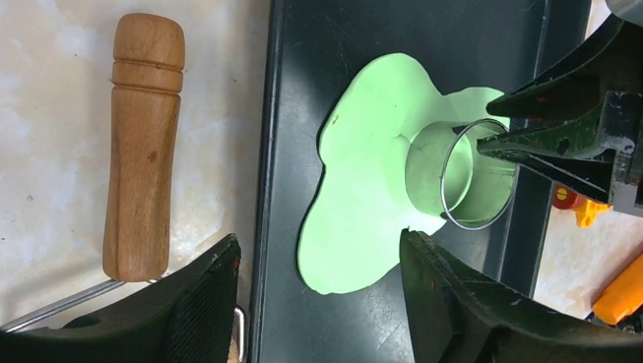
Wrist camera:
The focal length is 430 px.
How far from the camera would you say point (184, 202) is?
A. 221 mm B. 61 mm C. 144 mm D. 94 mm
A. 221 mm
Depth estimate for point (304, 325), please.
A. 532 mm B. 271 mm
B. 271 mm
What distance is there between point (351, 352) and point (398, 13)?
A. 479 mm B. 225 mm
B. 225 mm
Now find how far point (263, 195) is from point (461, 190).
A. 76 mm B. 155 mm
B. 155 mm
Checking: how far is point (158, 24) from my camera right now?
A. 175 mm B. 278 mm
A. 175 mm
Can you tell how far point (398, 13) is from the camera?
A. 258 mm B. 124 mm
A. 258 mm
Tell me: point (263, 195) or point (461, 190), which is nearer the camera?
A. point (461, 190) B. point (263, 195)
B. point (263, 195)
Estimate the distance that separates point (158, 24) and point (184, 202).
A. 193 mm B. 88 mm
B. 88 mm
